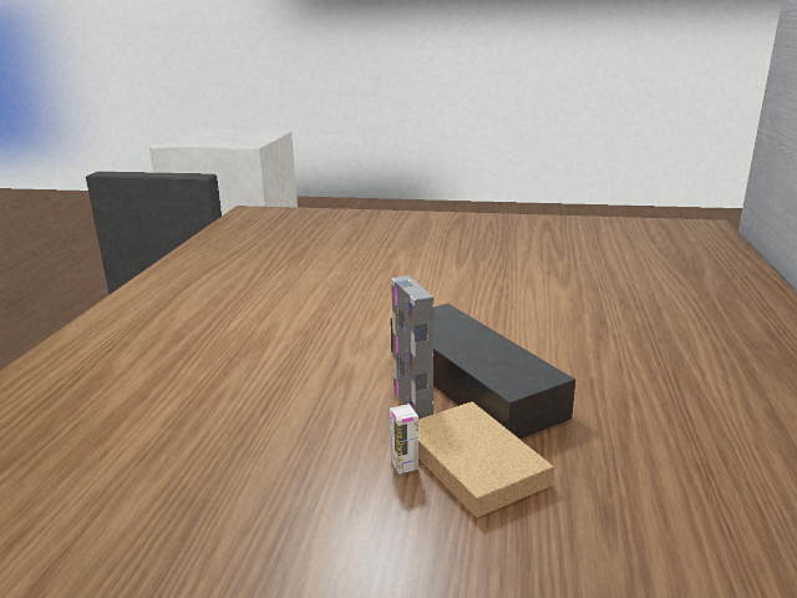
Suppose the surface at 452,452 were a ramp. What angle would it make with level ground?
0 deg
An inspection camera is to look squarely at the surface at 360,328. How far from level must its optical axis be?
90 deg
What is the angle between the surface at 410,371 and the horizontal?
90 deg
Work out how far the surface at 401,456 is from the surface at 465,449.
0.063 m
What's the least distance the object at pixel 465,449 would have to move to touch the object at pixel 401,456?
0.005 m
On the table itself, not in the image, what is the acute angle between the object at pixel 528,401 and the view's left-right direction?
60 deg
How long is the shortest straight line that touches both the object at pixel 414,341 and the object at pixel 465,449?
0.026 m
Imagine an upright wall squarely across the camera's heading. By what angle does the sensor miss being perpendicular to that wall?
67 deg
